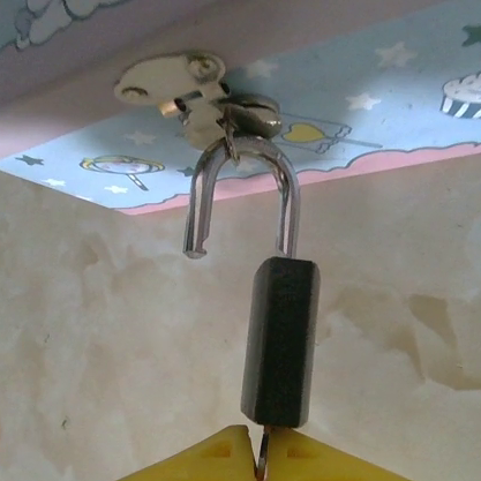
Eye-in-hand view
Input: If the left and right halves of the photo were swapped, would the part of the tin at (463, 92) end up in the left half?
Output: Yes
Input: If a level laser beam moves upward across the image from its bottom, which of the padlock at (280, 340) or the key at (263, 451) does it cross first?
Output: The key
